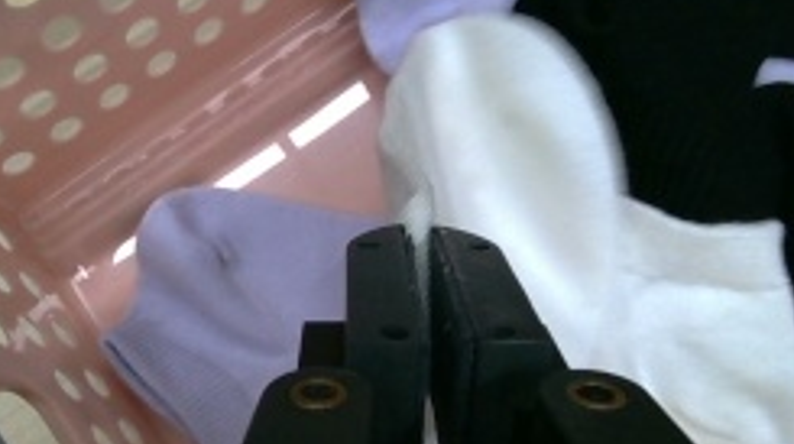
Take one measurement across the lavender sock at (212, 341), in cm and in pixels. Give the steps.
Real size: about 6.6 cm
Endpoints: (179, 427), (269, 198)
Size in the image = sqrt((269 - 179)^2 + (427 - 198)^2) = 246 px
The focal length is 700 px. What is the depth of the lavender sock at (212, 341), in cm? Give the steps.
Depth = focal length * real size / size in the image = 700 * 6.6 / 246 = 18.8 cm
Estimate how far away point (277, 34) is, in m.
0.20
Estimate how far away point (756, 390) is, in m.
0.16
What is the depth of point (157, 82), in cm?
18.7
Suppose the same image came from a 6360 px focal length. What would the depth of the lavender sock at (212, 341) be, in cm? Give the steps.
Depth = focal length * real size / size in the image = 6360 * 6.6 / 246 = 170.6 cm
